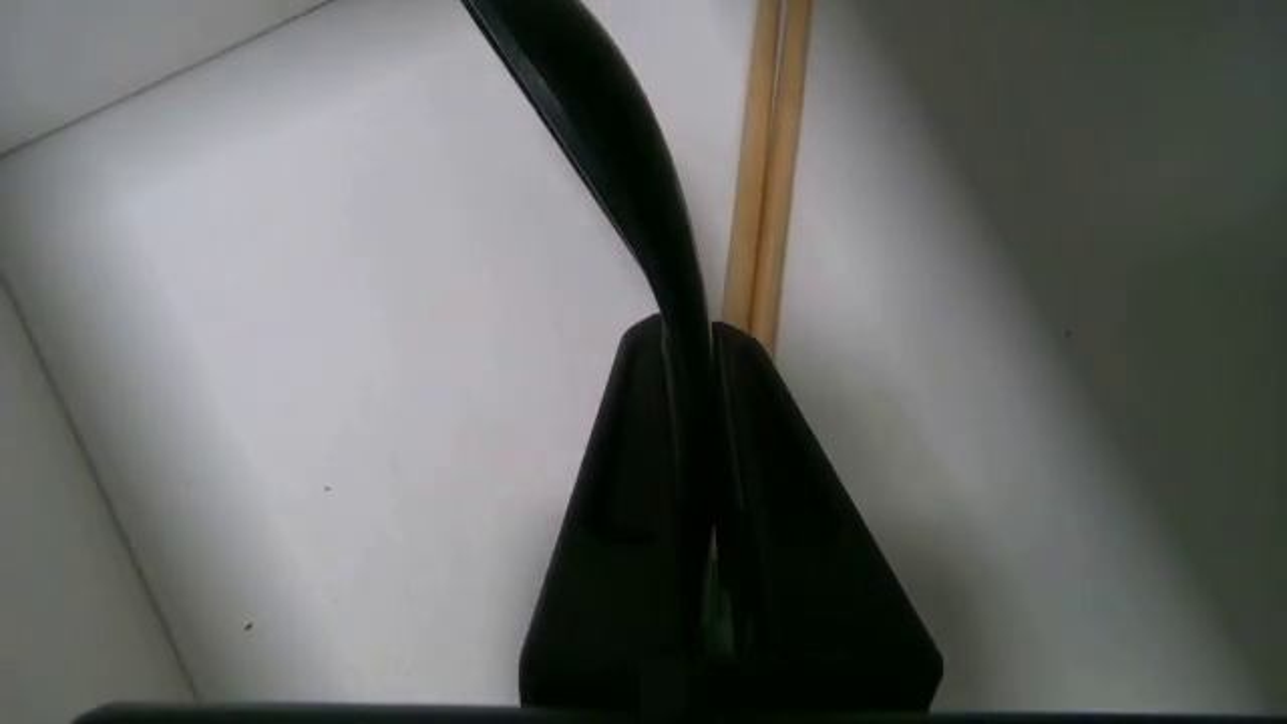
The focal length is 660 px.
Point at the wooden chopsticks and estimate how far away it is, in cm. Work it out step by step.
Location: (775, 139)
Edge pixels: (739, 171), (793, 177)
Size in pixels = sqrt((793 - 739)^2 + (177 - 171)^2) = 54 px
Actual size ≈ 1.5 cm
Distance from the camera = focal length * actual size / size in pixels = 660 * 1.5 / 54 = 18.3 cm
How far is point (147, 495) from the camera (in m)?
0.162
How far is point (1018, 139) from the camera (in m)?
0.176
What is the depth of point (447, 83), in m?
0.173
